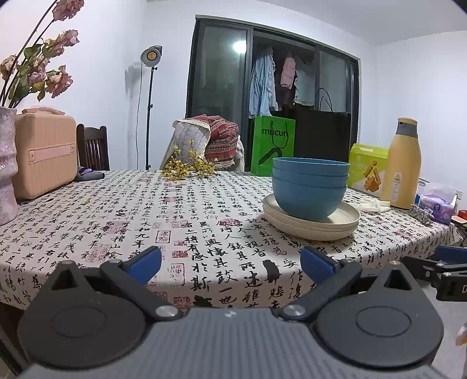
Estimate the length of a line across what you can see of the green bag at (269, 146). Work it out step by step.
Real size ≈ 19.4 cm
Endpoints: (253, 145), (293, 148)
Size in the image = √((293 − 253)² + (148 − 145)²) = 40 px
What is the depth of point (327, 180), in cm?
34.4
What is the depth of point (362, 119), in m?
2.70
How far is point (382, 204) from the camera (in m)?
0.59
